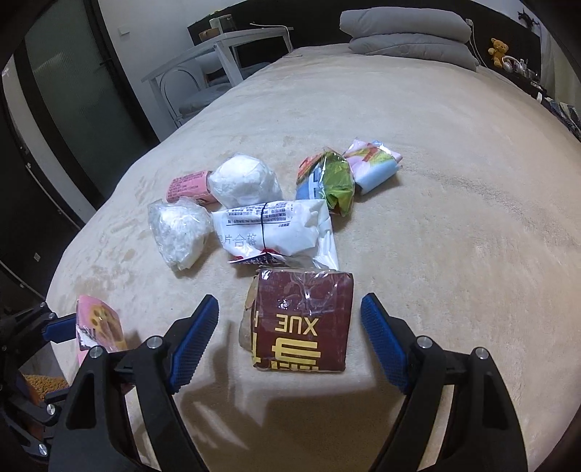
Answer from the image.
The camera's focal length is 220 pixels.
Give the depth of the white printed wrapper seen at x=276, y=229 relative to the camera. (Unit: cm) 13.3 cm.
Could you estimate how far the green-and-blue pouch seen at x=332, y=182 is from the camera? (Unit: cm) 15.2 cm.
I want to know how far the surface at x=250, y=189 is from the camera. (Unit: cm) 14.1 cm.
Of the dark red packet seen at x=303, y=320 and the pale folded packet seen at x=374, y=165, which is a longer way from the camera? The pale folded packet.
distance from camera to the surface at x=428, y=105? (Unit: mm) 258 mm.
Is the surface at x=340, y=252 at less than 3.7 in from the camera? No.
